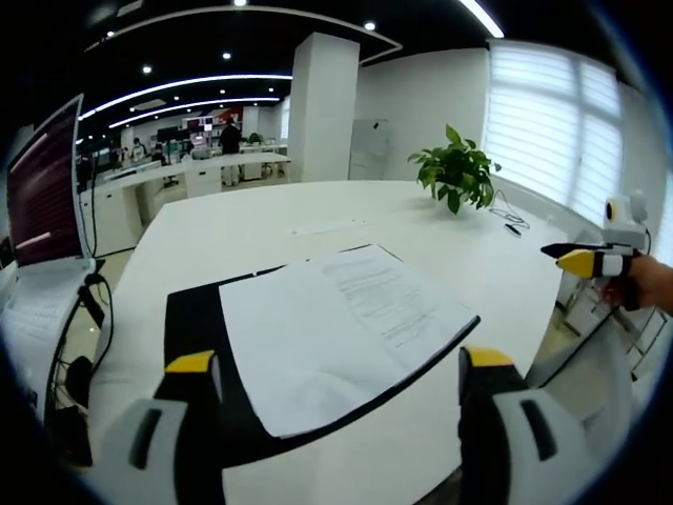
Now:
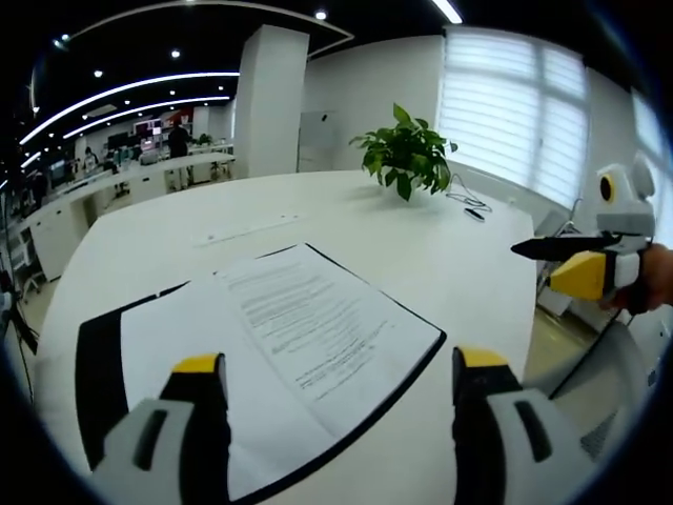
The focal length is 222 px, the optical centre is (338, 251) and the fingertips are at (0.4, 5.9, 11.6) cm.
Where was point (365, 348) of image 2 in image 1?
[426, 317]
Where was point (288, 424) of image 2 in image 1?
[376, 362]
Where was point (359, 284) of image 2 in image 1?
[418, 277]
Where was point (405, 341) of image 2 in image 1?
[452, 317]
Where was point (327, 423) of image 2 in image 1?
[403, 361]
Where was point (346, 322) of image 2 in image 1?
[412, 301]
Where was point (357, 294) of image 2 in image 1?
[417, 283]
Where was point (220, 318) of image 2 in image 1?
[319, 292]
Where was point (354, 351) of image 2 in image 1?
[419, 319]
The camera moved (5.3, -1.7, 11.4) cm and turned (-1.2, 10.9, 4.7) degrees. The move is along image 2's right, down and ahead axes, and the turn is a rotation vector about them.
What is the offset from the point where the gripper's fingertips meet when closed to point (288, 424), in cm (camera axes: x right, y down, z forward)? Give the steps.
In image 1: (376, 362)
Lens distortion: too large to triangulate
Depth ~ 14.5 cm
Right of the camera ~ -4.4 cm
Down from the camera ~ 15.0 cm
From the fingertips = (right, down, depth) - fingertips = (-4.4, 15.0, 14.5) - (0.4, 5.9, 11.6) = (-4.8, 9.1, 2.9) cm
Is that point where the fingertips would close? no
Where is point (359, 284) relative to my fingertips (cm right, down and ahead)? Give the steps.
In image 1: (418, 277)
Lens distortion: small
With the camera's turn undone = (418, 277) rotated by (1.2, -10.9, -4.7) degrees = (374, 267)
Parallax in y = 267 - 284 = -17 px
Pixels from centre = 267 - 251 = 16 px
Depth = (focal length * move down - pixels from centre * move ahead) / parallax = (222 * (-1.7) - 16 * 11.4) / (-17) = (-377.4 - 182.4) / (-17) = -559.8 / (-17) = 32.9 cm
Right of the camera = (x - centre x) * depth / focal length = (359 - 338) * 32.9 / 222 = 3.1 cm
Down from the camera = (y - centre y) * depth / focal length = (284 - 251) * 32.9 / 222 = 4.9 cm
From the fingertips = (right, down, depth) - fingertips = (3.1, 4.9, 32.9) - (0.4, 5.9, 11.6) = (2.7, -1.0, 21.3) cm
Is that point where the fingertips would close? no
